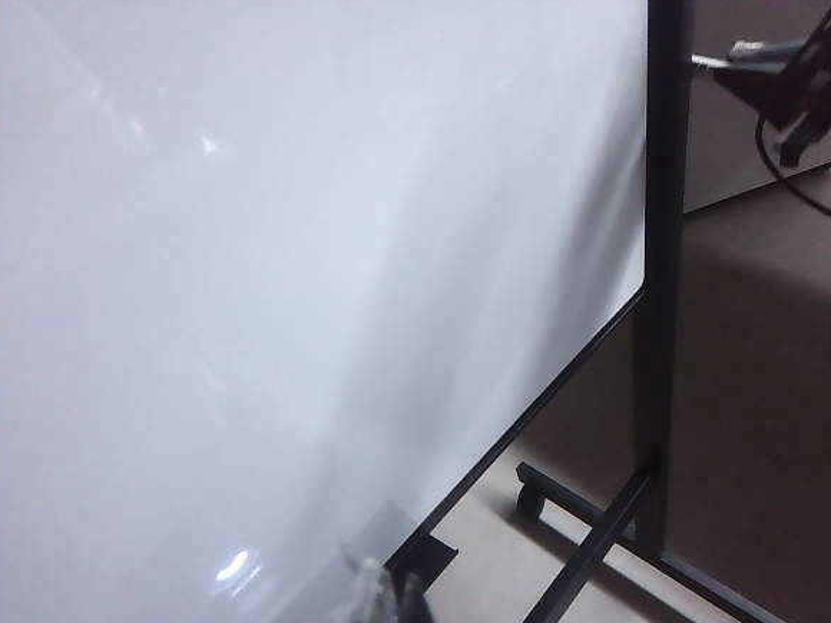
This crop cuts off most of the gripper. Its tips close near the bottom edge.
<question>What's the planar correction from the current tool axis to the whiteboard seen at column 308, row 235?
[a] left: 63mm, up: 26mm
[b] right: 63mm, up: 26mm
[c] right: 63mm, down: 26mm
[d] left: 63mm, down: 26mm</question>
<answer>d</answer>
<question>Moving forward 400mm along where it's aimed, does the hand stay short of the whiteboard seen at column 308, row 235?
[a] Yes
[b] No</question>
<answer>b</answer>
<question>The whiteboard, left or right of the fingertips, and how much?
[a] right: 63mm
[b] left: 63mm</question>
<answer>b</answer>
